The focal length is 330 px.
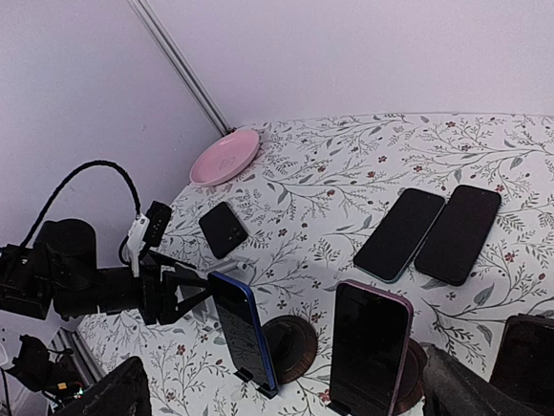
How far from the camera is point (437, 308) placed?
0.321 metres

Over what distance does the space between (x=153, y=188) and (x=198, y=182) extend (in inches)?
6.30

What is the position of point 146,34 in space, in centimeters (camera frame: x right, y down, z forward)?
(-35.6, -47.0, 75.3)

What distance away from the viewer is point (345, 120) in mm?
683

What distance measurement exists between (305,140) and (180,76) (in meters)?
0.436

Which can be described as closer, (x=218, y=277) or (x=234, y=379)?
(x=218, y=277)

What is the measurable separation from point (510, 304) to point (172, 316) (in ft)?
1.287

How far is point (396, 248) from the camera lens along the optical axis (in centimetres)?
39.5

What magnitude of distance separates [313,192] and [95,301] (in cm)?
38.7

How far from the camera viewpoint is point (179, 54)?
2.679 ft

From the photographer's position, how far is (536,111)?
0.417 m

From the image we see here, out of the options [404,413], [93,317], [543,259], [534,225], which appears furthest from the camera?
[93,317]

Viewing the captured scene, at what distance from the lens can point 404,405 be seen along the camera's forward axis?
26.3 centimetres

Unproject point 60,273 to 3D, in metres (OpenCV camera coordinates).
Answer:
(-0.235, 0.070, 0.296)

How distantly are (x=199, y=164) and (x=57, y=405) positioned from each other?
0.667 meters

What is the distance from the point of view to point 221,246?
22.50 inches

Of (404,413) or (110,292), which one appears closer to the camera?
(404,413)

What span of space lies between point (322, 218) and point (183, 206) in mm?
390

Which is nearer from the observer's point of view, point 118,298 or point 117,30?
point 118,298

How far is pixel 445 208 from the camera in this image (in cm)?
39.7

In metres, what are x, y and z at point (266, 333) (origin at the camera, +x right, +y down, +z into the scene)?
(-0.013, 0.159, 0.394)

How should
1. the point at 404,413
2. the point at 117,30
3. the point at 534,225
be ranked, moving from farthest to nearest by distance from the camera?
the point at 117,30
the point at 534,225
the point at 404,413

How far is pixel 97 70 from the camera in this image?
67.8 cm
